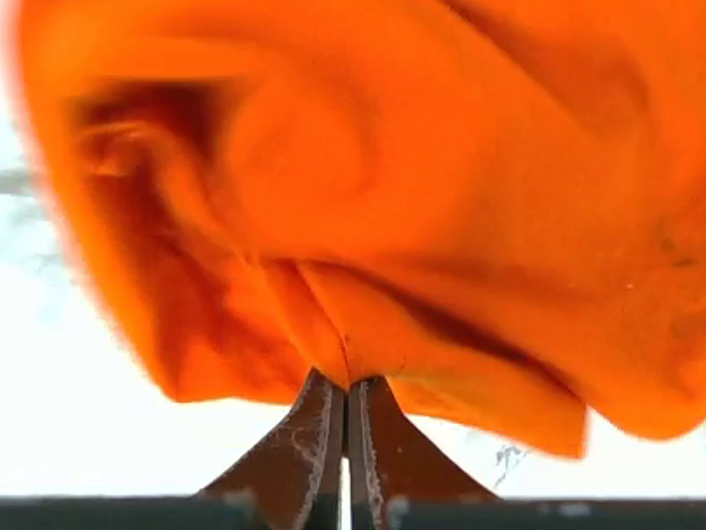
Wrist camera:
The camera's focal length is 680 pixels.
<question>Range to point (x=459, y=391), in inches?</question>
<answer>about 8.1 inches</answer>
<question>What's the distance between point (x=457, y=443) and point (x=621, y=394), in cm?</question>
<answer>about 6.0 centimetres</answer>
